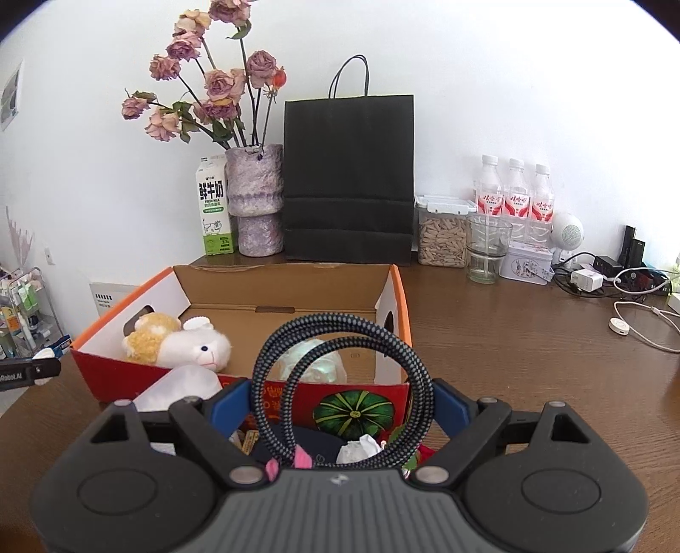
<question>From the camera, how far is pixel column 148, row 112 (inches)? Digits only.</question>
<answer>26.4</answer>
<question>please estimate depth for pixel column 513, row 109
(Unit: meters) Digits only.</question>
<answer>0.506</answer>
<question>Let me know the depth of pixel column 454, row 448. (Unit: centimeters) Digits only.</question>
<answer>6.5</answer>
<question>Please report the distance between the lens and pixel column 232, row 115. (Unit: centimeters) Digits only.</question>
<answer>48.7</answer>
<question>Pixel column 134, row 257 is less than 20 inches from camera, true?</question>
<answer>No</answer>
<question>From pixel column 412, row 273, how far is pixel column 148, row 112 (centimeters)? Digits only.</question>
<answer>87.0</answer>
